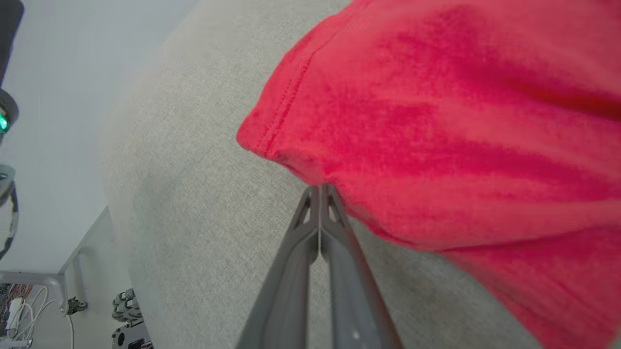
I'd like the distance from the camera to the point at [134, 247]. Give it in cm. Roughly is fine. I'd estimate 24 cm.
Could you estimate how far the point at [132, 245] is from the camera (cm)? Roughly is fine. I'd say 24 cm.
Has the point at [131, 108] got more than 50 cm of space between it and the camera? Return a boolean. false
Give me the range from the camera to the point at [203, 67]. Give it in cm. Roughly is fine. Estimated at 31 cm.
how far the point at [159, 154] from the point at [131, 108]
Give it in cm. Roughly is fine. Estimated: 18 cm.
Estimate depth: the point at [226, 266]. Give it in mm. Roughly 168 mm from the viewpoint.
